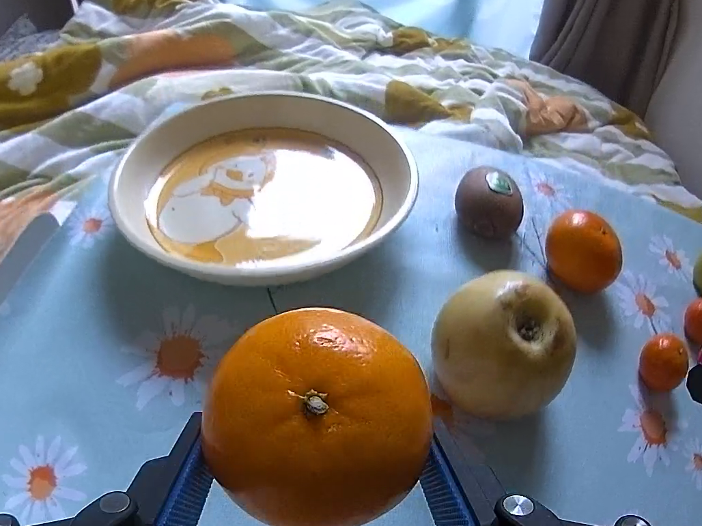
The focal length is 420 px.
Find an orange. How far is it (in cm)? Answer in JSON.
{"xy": [315, 434], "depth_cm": 8.1}
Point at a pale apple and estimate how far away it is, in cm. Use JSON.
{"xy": [504, 333], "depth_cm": 16.3}
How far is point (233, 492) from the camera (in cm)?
8.9
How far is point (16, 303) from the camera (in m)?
0.208
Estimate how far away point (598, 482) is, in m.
0.177
